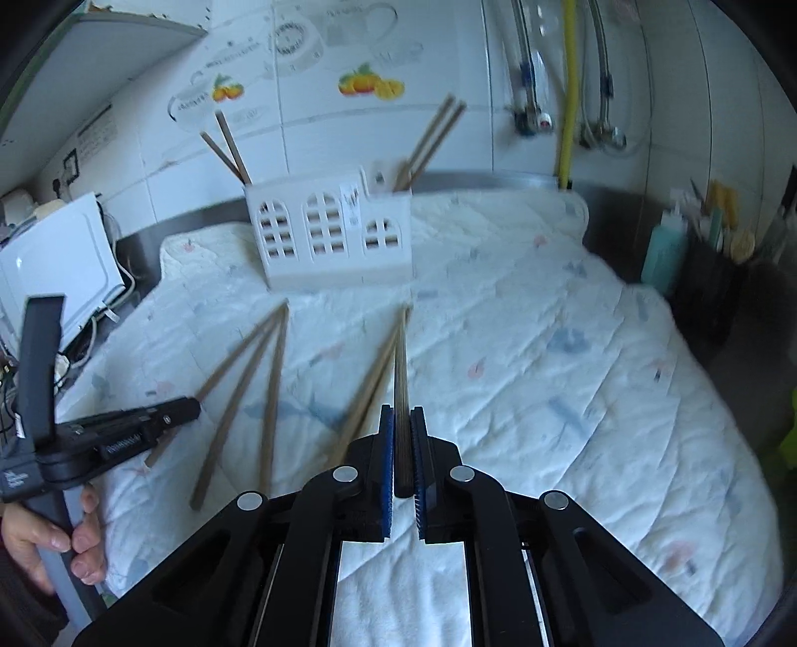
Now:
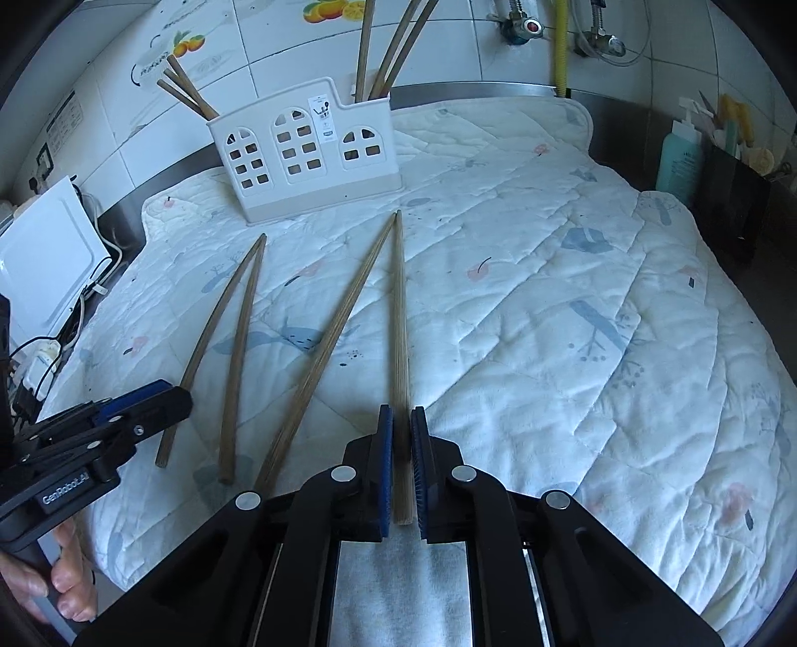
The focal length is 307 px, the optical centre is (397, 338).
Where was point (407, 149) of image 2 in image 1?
[419, 234]
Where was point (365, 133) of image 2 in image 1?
[386, 224]
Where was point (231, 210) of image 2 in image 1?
[250, 269]
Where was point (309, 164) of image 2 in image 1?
[333, 246]
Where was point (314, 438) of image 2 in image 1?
hidden
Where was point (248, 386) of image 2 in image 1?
[281, 451]
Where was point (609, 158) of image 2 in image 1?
[602, 242]
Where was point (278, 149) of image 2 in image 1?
[307, 227]
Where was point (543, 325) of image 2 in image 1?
[524, 420]
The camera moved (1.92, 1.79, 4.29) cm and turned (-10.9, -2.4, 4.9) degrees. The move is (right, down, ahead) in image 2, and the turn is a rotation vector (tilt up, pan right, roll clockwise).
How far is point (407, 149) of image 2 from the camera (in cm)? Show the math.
Same point in image 1: (419, 234)
Lens distortion: too large to triangulate
Depth by eye ≈ 37.3 cm
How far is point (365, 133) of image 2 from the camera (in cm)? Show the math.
Same point in image 1: (386, 224)
Lens distortion: too large to triangulate
Depth by eye ≈ 25.1 cm
